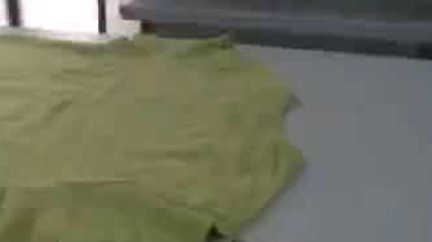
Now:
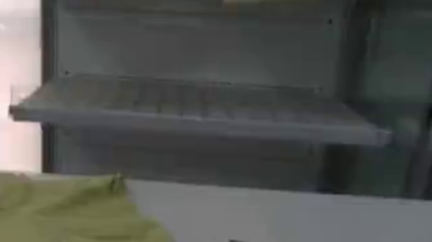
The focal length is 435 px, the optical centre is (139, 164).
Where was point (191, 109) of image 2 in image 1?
[286, 9]
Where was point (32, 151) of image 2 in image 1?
hidden
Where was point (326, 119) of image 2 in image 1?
[422, 20]
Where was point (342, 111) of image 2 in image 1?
out of view
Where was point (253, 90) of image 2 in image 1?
out of view
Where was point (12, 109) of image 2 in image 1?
[121, 9]
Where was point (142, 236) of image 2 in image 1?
[252, 70]
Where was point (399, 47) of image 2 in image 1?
out of view
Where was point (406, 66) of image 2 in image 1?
out of view
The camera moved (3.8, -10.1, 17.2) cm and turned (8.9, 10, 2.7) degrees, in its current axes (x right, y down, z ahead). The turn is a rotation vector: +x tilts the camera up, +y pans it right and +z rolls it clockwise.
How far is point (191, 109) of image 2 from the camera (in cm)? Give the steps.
In image 1: (286, 9)
Lens distortion: small
Without the rotation = (286, 9) rotated by (-8.9, -10, -2.7) degrees = (196, 82)
Disparity in y = 82 - 109 = -27 px
Pixels from centre = 82 - 164 = -82 px
Depth = (focal length * move down - pixels from centre * move ahead) / disparity = (435 * (-10.1) - (-82) * 17.2) / (-27) = (-4393.5 - (-1410.4)) / (-27) = -2983.1 / (-27) = 110.5 cm
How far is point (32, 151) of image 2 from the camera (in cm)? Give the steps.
In image 1: hidden, so can't triangulate
Estimated depth ~ 171.3 cm
